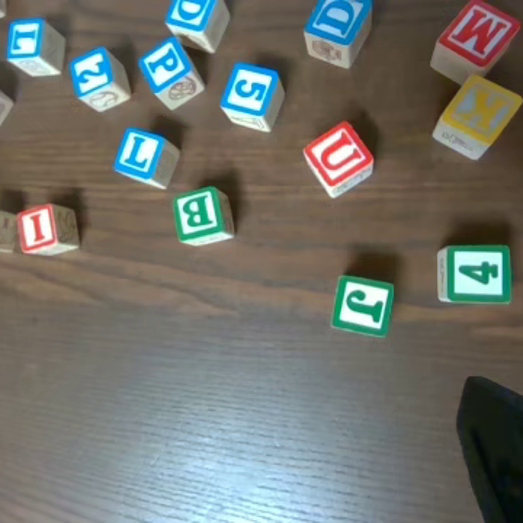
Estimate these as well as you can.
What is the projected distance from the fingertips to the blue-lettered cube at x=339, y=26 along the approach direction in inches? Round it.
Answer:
Moving straight along its axis, the tool tip reaches the level of the blue-lettered cube at x=339, y=26 after 9 in.
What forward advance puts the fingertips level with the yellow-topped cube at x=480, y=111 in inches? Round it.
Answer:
Measured along the approach axis, the fingertips are short of the yellow-topped cube at x=480, y=111 by 8 in.
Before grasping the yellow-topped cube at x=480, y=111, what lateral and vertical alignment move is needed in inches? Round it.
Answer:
In the plane perpendicular to the gripper's axis, the tool must move to align with the yellow-topped cube at x=480, y=111 by 6 in to the right and 2 in up.
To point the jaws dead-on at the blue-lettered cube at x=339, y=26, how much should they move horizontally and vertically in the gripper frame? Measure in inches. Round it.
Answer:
To center the blue-lettered cube at x=339, y=26 on the tool axis, the gripper moves 3 in to the right and 3 in up.
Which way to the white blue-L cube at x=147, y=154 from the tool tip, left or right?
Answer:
To grasp the white blue-L cube at x=147, y=154, the jaws have to slide left.
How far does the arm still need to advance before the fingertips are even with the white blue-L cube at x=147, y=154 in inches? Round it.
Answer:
To be level with the white blue-L cube at x=147, y=154, the gripper must still advance 9 in.
